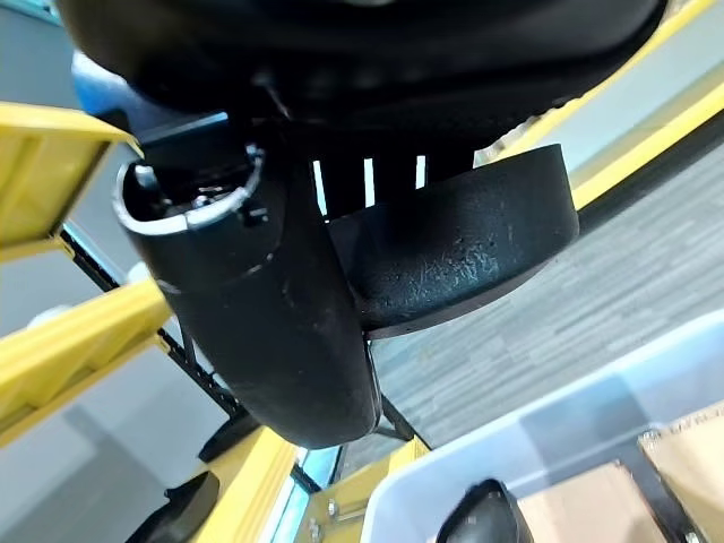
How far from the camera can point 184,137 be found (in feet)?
0.169

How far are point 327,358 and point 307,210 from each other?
0.030 metres

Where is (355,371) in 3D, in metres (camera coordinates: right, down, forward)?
(-0.001, 0.020, 0.077)

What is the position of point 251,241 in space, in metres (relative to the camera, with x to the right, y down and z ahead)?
(-0.018, -0.007, 0.056)

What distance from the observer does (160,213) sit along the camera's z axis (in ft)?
0.191

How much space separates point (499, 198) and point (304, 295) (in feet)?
0.161

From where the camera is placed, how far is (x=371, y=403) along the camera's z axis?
0.084 metres

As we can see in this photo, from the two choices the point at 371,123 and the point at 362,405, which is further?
the point at 362,405

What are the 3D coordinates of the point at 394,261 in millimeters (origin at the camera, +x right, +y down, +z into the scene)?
(8, -5, 78)

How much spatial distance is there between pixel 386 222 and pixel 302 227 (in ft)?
0.078

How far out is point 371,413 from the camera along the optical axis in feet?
0.278

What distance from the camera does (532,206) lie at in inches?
3.14

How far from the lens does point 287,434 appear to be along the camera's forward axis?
0.083 meters

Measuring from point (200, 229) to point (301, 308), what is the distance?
0.022 meters

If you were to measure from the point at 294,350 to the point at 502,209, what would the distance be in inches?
2.18

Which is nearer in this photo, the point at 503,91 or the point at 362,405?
the point at 503,91

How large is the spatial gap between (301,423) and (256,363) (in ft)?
0.070

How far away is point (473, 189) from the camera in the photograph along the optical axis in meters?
0.077

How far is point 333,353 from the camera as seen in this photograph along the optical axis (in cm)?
7.2

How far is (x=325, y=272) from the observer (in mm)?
68

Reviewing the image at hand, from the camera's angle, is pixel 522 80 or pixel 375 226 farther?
pixel 375 226
